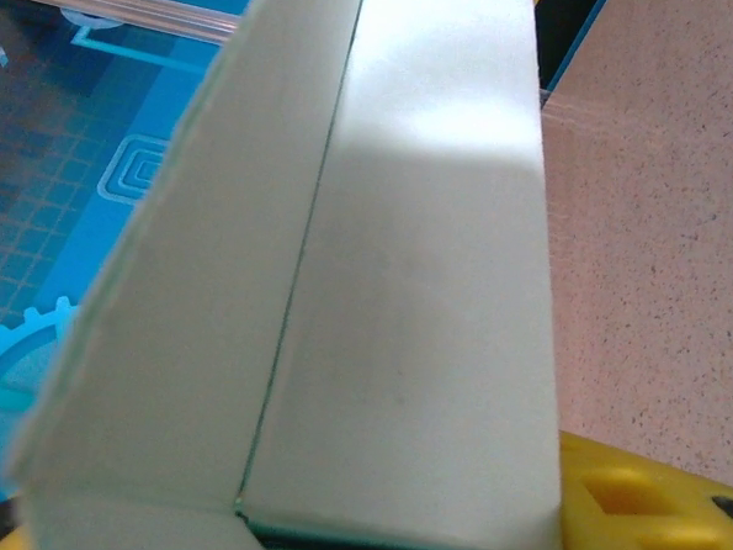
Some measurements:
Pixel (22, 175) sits 60.1 centimetres from the camera.
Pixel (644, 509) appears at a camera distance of 6.5 centimetres.
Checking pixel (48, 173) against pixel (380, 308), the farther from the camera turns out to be pixel (48, 173).
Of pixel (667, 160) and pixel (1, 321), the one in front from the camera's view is pixel (667, 160).
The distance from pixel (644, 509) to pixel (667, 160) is 37.2 centimetres.
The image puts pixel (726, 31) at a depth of 32.5 centimetres.
